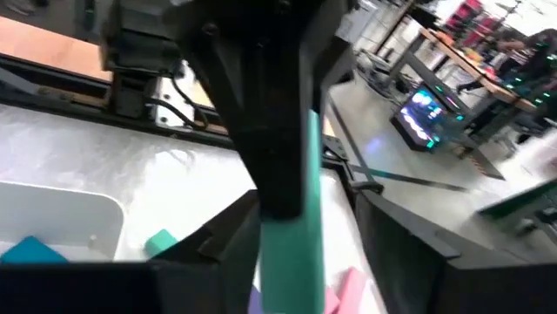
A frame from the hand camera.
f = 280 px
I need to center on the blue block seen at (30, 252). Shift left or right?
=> Left.
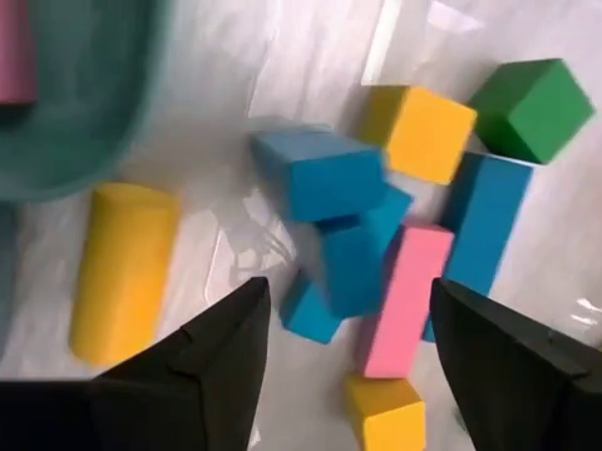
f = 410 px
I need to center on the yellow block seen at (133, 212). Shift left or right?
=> Left.
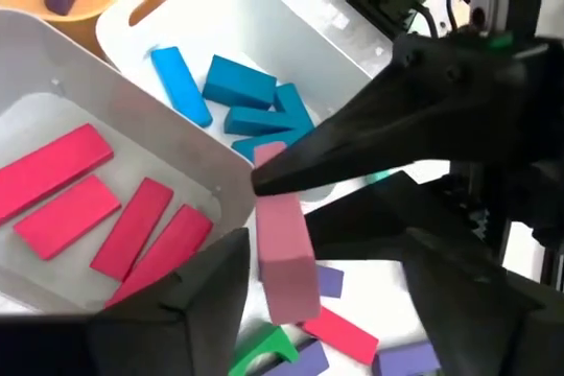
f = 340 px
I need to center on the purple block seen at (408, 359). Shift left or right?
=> Right.
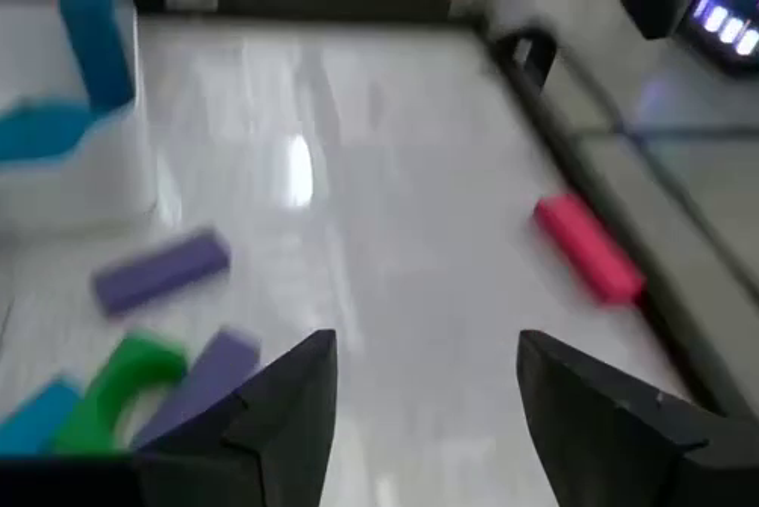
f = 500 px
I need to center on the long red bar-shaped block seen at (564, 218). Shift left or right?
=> Right.
